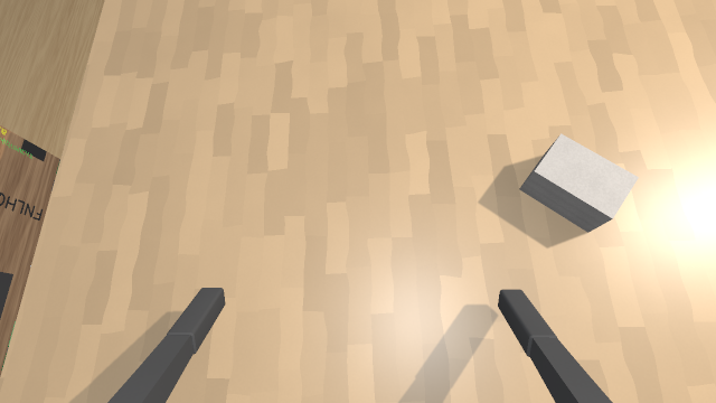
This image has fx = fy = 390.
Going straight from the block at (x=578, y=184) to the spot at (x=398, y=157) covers 72 millimetres.
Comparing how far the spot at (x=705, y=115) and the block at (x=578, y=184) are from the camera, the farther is the spot at (x=705, y=115).
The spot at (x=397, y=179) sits 170 millimetres from the camera.
